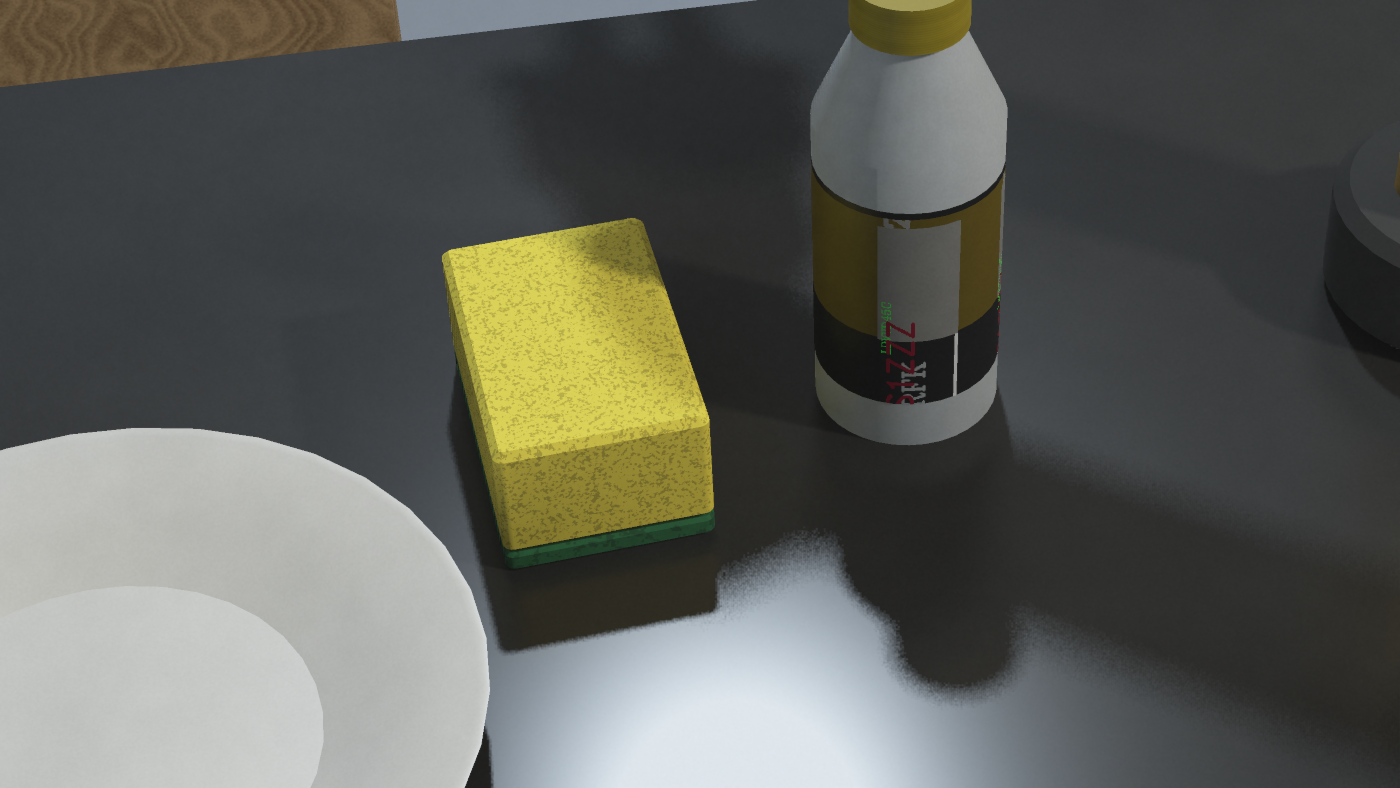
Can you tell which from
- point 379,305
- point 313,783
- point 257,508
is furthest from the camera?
point 379,305

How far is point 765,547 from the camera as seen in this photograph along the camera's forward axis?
724 millimetres

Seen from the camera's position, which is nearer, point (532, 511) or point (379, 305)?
point (532, 511)

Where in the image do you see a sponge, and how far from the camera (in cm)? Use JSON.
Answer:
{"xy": [579, 393], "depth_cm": 71.0}

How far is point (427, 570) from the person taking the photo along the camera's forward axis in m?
0.697

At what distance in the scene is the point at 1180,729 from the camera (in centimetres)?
67.4

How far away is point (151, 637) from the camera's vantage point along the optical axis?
27.74 inches

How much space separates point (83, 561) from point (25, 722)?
2.04 inches

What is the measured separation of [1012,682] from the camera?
0.687 metres

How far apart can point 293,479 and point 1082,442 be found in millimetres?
209

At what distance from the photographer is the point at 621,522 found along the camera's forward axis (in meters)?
0.718

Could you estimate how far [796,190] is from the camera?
0.832m

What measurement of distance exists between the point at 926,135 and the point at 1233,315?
14.2cm

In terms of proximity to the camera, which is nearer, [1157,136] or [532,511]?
[532,511]

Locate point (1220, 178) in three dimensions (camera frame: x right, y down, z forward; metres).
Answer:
(0.154, -0.064, 0.828)

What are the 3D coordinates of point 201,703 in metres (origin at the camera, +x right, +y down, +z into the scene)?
(-0.122, 0.076, 0.688)

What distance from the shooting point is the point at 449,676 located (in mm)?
673

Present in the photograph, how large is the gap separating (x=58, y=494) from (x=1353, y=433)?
0.342 metres
